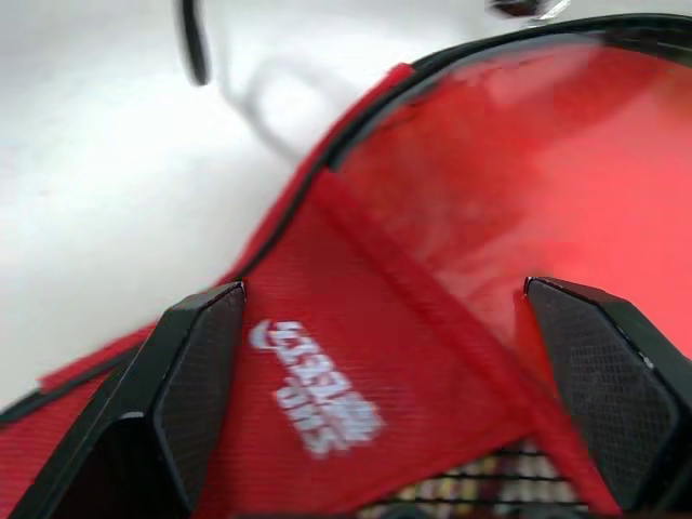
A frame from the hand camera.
Q1. What is the distance between the camera and the white logo located at (314, 396)? I need it in mm.
A1. 95mm.

Q2. depth from camera for point (473, 78)
I need it in mm.
A2. 133mm.

Q3. is point (335, 434) further away than 40mm from cam
A3. Yes.

Q4. For point (269, 469) and point (556, 29), which is farther from the camera?
A4. Point (556, 29).

Q5. Measure the straight-line distance from the white logo located at (314, 396) to point (335, 434). I need it in mm.
A5. 9mm.

